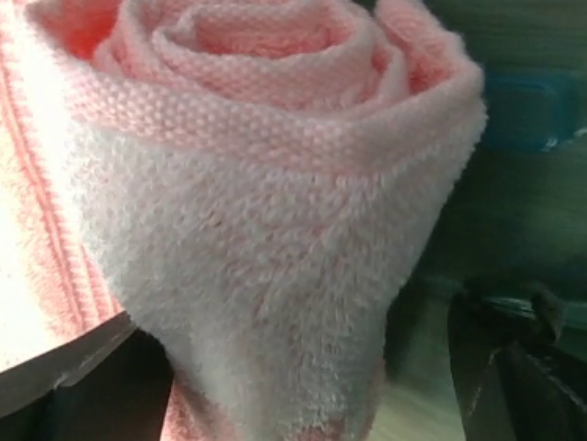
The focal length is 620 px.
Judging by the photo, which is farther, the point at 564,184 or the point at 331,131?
the point at 564,184

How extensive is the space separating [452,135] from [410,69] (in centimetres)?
1.5

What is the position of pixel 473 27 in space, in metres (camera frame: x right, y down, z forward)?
(0.036, -0.039, 0.123)

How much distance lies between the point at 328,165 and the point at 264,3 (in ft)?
0.10

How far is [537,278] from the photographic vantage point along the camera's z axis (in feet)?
0.43

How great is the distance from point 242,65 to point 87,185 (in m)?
0.03

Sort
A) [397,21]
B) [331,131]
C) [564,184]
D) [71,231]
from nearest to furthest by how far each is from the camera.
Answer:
[331,131] < [397,21] < [564,184] < [71,231]

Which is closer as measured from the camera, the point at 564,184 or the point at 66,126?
the point at 66,126

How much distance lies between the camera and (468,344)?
125 millimetres

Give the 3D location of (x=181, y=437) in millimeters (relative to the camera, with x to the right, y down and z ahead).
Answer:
(-24, 46, 131)

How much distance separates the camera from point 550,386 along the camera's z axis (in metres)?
0.09

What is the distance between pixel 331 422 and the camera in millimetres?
108

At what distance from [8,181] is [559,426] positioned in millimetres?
123

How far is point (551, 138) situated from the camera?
0.12 metres

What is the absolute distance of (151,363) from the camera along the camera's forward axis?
0.390 ft

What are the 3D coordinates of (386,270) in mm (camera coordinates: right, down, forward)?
(13, 7, 86)

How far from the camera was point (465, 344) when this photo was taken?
12.8 centimetres

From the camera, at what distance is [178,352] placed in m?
0.10

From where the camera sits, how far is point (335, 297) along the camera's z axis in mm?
86

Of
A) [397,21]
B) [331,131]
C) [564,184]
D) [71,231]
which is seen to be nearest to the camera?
[331,131]

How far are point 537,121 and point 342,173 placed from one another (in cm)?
6.2

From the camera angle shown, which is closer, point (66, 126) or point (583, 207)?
point (66, 126)

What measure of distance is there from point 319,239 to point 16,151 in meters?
0.09
